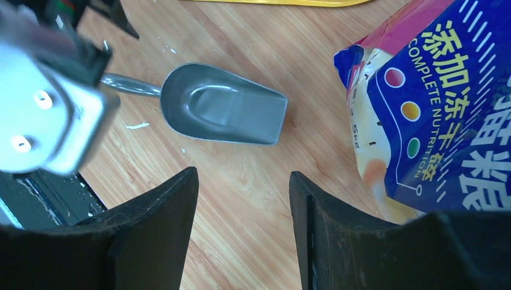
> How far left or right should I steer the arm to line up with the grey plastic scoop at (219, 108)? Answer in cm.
left: 3.6
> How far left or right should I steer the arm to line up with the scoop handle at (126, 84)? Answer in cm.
left: 15.5
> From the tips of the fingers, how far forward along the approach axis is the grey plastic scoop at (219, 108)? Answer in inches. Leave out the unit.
5.9
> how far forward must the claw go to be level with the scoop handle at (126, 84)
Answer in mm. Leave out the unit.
183
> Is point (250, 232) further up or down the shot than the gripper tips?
down
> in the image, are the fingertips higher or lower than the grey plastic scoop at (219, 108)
lower
